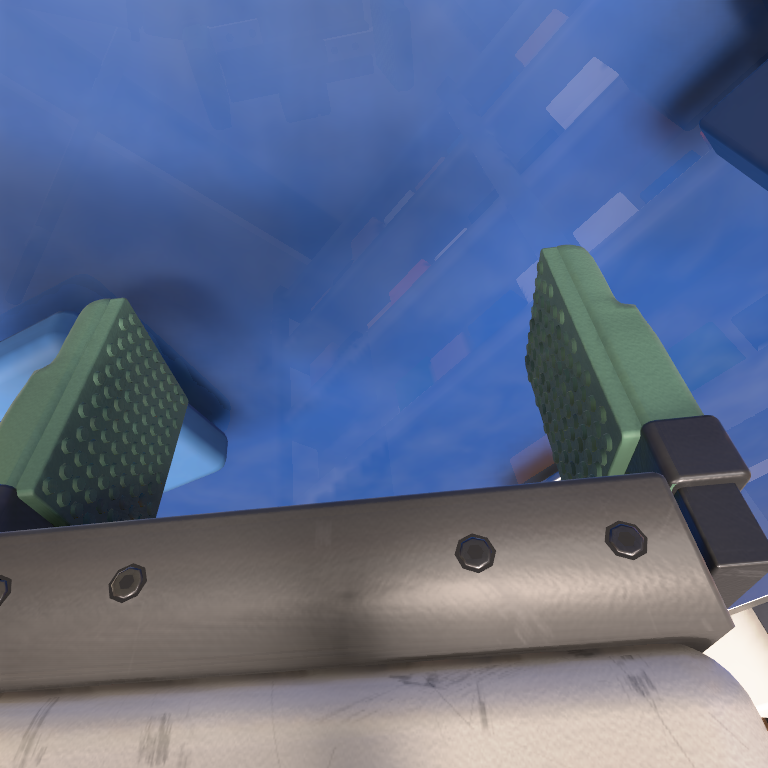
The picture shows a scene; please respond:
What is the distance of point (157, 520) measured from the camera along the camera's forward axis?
7.0 centimetres

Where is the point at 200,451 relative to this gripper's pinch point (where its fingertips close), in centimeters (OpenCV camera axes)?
(-9.0, 5.0, 15.2)

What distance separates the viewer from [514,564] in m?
0.06

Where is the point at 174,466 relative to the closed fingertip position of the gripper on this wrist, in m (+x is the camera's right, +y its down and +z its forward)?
(-0.106, 0.059, 0.156)

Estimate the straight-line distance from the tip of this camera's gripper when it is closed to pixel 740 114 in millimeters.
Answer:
174

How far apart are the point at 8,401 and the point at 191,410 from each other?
82 mm

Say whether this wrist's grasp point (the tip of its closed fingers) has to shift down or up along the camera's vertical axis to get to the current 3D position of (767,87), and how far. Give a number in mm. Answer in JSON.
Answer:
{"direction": "up", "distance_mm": 93}

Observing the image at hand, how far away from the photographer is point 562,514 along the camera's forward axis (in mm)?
64

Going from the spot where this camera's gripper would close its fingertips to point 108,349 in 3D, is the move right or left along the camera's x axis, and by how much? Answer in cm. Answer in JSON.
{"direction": "left", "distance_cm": 4.8}

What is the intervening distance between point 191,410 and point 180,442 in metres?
0.02

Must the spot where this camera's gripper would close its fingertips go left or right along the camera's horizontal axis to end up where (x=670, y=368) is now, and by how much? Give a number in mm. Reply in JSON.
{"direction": "right", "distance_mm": 58}

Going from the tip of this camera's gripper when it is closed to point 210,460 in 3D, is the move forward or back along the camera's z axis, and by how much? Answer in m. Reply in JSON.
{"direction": "forward", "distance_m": 0.159}

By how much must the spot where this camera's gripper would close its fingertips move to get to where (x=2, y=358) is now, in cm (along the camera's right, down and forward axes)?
(-15.6, 0.2, 9.3)

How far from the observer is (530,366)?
132 mm

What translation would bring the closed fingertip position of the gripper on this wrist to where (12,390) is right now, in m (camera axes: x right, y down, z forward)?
(-0.156, 0.016, 0.099)

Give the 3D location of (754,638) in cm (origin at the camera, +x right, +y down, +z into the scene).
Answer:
(71.9, 49.4, 99.7)

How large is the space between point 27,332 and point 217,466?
115 mm

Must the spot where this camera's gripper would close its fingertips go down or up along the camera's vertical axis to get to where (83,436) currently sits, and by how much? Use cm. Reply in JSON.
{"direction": "down", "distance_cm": 2.3}

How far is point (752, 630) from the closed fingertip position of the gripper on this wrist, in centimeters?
124.1

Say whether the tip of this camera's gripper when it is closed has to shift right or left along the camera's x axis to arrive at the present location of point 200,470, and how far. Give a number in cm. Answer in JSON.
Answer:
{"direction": "left", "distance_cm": 9.4}
